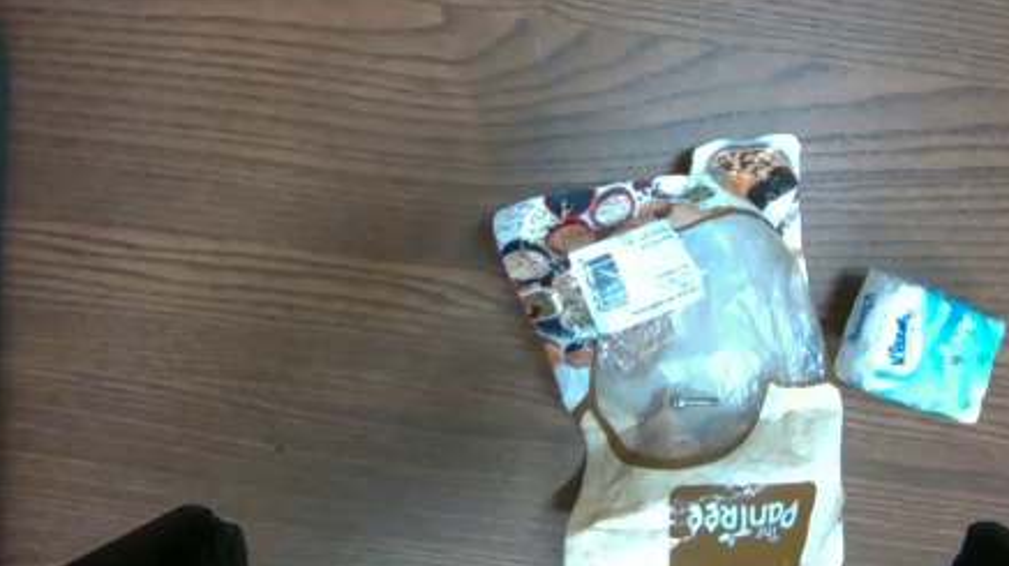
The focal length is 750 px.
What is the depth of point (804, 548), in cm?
34.4
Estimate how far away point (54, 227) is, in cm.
35.2
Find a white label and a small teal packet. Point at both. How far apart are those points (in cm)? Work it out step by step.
White label: pixel (638, 273), depth ~ 31.7 cm
Small teal packet: pixel (920, 345), depth ~ 33.3 cm
Gap in the image plane ~ 13.0 cm
Depth gap = 33.3 - 31.7 = 1.6 cm
Distance = sqrt(gap in the image plane**2 + depth gap**2) = sqrt(13.0**2 + 1.6**2) = 13.1 cm
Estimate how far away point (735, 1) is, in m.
0.361
